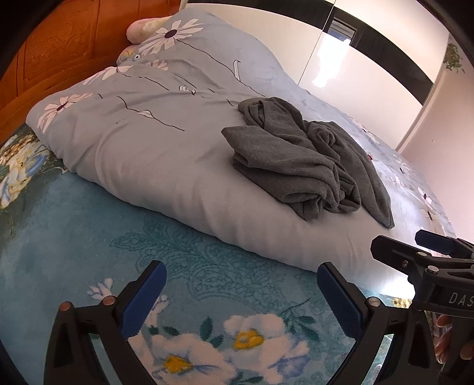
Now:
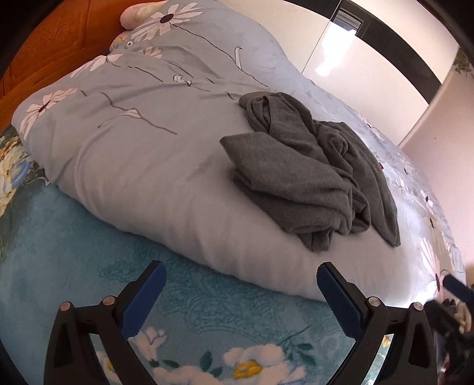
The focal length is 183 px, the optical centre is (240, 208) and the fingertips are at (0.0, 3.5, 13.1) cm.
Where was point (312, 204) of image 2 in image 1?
[299, 175]
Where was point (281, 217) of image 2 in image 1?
[274, 188]
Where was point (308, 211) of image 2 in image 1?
[296, 181]
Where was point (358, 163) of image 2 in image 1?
[345, 152]
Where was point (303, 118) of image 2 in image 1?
[294, 118]
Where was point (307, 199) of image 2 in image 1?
[294, 171]
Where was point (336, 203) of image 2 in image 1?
[321, 174]
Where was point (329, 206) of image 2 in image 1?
[314, 177]
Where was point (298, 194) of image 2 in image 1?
[286, 168]
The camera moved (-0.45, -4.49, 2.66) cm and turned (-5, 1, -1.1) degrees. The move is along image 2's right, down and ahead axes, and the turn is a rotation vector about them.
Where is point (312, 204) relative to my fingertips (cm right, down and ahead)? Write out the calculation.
In image 1: (299, 175)
Lens distortion: small
Without the rotation = (299, 175) rotated by (5, -1, 1.1) degrees = (297, 160)
Parallax in y = 160 − 204 = -44 px
Pixels from centre = 160 − 208 = -48 px
Depth = (focal length × move down − pixels from centre × move ahead) ÷ parallax = (183 × (-4.49) − (-48) × 2.66) ÷ (-44) = (-821.67 − (-127.68)) ÷ (-44) = -693.99 ÷ (-44) = 15.8 cm
Right of the camera ≈ 6.6 cm
Down from the camera ≈ -0.4 cm
Offset = (right, down, depth) − fingertips = (6.6, -0.4, 15.8) − (0.0, 3.5, 13.1) = (6.6, -3.9, 2.7) cm
Is that point where the fingertips would close? no
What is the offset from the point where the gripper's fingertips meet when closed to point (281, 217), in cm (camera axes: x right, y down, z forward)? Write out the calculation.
In image 1: (274, 188)
Lens distortion: small
Without the rotation = (274, 188) rotated by (5, -1, 1.1) degrees = (272, 172)
Parallax in y = 172 − 217 = -45 px
Pixels from centre = 172 − 208 = -36 px
Depth = (focal length × move down − pixels from centre × move ahead) ÷ parallax = (183 × (-4.49) − (-36) × 2.66) ÷ (-45) = (-821.67 − (-95.76)) ÷ (-45) = -725.91 ÷ (-45) = 16.1 cm
Right of the camera = (x − centre x) × depth ÷ focal length = (281 − 240) × 16.1 ÷ 183 = 3.6 cm
Down from the camera = (y − centre y) × depth ÷ focal length = (217 − 208) × 16.1 ÷ 183 = 0.8 cm
Offset = (right, down, depth) − fingertips = (3.6, 0.8, 16.1) − (0.0, 3.5, 13.1) = (3.6, -2.7, 3.0) cm
Is that point where the fingertips would close? no
